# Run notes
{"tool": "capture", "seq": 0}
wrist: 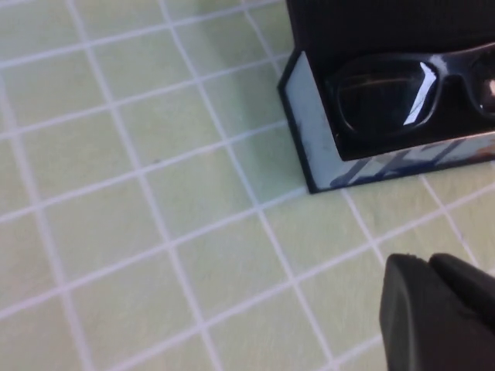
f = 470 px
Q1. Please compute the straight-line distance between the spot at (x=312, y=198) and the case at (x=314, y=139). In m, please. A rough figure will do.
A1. roughly 0.03 m

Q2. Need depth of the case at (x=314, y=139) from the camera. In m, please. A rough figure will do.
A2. That's 0.24 m.

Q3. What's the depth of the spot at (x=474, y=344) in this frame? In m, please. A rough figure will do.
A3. Roughly 0.07 m from the viewpoint.

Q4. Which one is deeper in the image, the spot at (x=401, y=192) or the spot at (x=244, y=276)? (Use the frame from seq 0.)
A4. I'd go with the spot at (x=401, y=192).

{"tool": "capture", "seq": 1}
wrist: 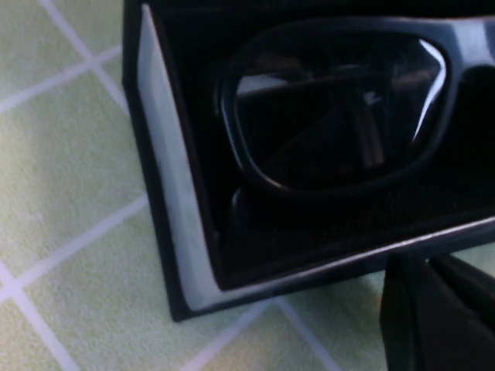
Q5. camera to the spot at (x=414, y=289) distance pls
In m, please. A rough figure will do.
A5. Its depth is about 0.09 m.

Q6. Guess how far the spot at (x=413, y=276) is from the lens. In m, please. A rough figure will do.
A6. That's 0.10 m.

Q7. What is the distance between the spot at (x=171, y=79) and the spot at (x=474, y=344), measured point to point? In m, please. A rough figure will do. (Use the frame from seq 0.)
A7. They're about 0.23 m apart.

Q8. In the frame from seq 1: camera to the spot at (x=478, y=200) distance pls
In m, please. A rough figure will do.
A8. About 0.11 m from the camera.

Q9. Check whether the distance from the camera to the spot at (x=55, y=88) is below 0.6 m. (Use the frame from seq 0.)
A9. Yes

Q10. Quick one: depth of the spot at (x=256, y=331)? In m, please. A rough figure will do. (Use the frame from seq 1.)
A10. Its depth is about 0.13 m.

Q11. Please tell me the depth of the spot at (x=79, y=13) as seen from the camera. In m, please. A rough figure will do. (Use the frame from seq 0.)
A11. About 0.27 m.

